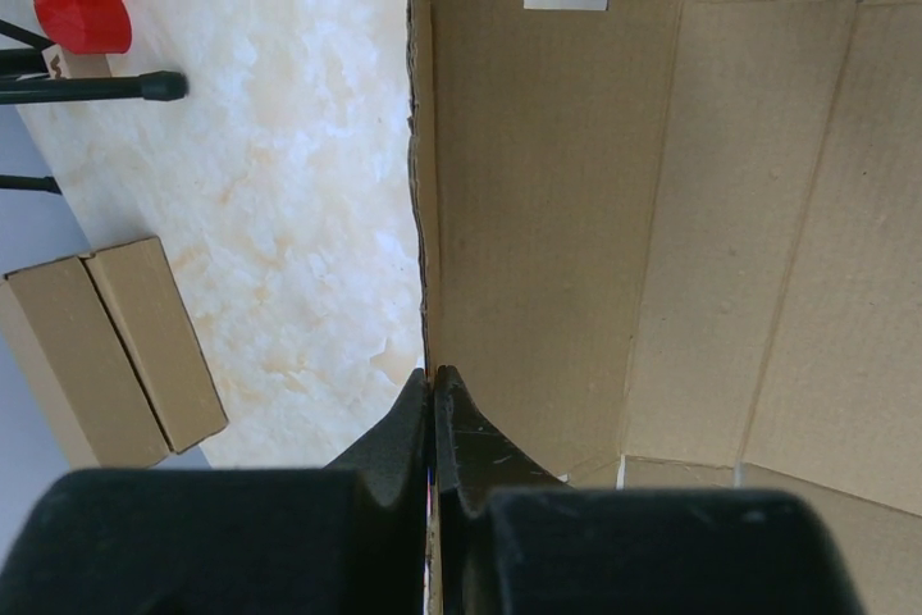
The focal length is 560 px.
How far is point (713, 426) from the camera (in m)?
0.221
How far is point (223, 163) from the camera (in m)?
0.372
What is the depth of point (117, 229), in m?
0.496
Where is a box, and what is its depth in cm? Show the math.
Position in the image: (90, 314)
Opposite edges: (30, 388), (191, 327)
Apparent size = sqrt((191 - 30)^2 + (388 - 327)^2) = 172 px
Actual size: about 13.6 cm
Distance from the camera = focal length * actual size / apparent size = 560 * 13.6 / 172 = 44.3 cm
